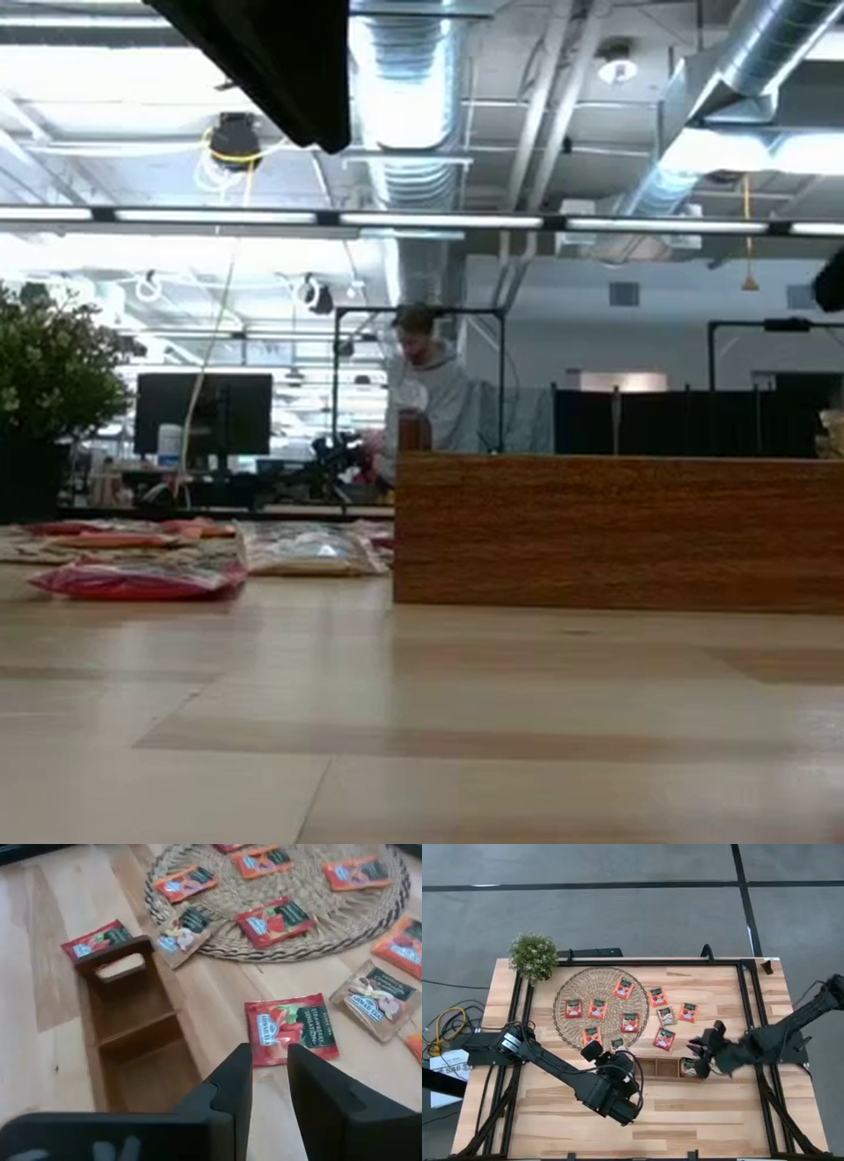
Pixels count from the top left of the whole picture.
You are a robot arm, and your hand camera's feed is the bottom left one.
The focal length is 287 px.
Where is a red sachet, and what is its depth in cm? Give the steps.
Pixel: (97, 939)
Edges: (69, 954), (124, 928)
Span in pixels = sqrt((124 - 69)^2 + (954 - 928)^2) = 61 px
Actual span ≈ 7.1 cm
Depth = focal length * actual span / span in pixels = 287 * 7.1 / 61 = 33.4 cm
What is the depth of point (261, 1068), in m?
0.242
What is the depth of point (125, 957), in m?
0.273
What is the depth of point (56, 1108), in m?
0.233
